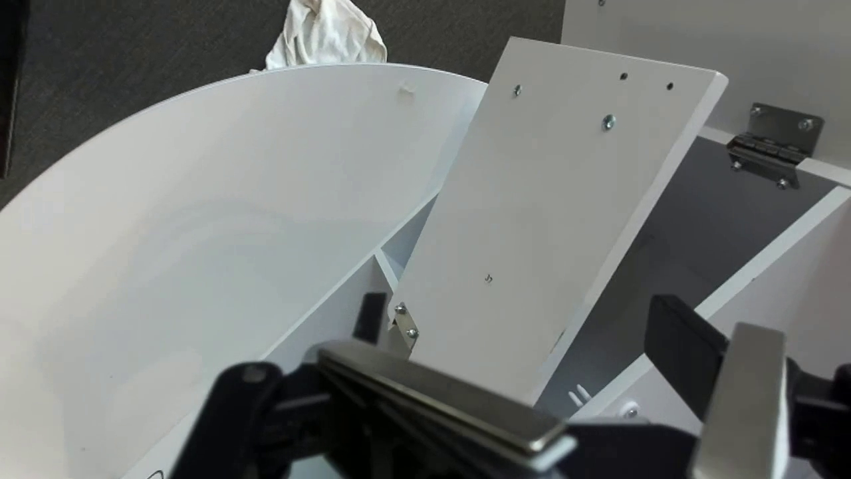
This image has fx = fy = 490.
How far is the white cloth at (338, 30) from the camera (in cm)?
120.5
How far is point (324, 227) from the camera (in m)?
0.562
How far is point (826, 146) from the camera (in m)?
0.267
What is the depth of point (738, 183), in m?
0.315
